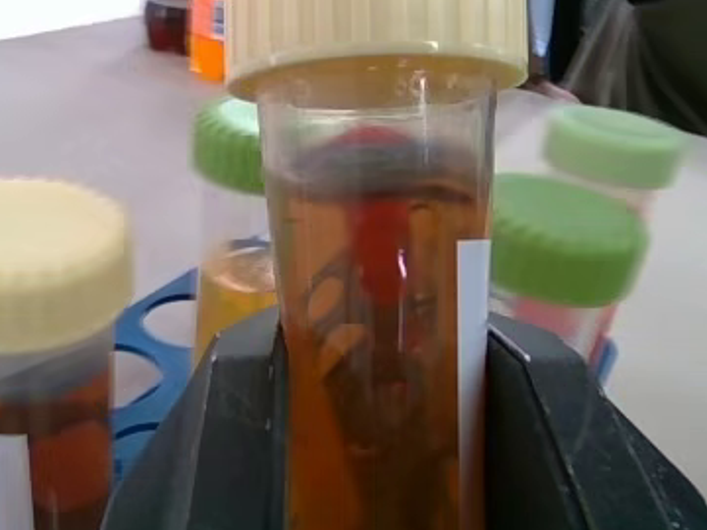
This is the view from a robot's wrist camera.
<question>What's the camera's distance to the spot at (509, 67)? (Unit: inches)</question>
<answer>3.3 inches</answer>
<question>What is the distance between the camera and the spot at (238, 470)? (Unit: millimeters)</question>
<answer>64 millimeters</answer>
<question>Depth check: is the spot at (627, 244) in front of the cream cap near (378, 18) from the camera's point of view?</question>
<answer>no</answer>
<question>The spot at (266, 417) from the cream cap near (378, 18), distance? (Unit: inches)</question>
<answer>1.5 inches</answer>
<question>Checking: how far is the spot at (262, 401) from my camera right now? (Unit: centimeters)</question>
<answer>7.4 centimeters</answer>
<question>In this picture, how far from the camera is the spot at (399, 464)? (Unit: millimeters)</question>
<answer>83 millimeters</answer>
